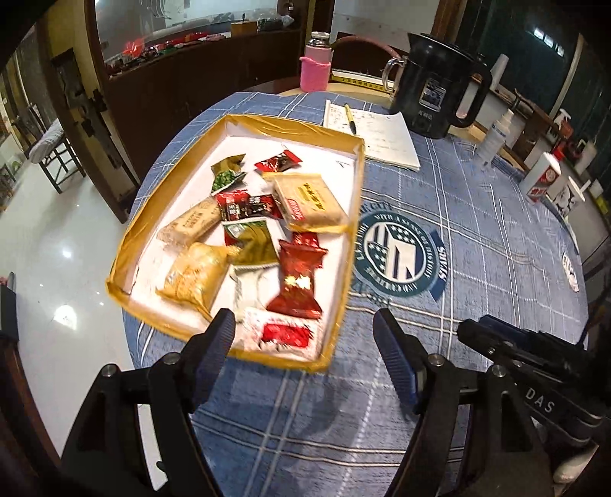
Can you tell how far the surface at (366, 121) is from the camera? Tell me briefly.
0.41m from the camera.

Point to the tray, then give the depth in m. Answer "skip" if you can't see it.
(345, 268), 0.22m

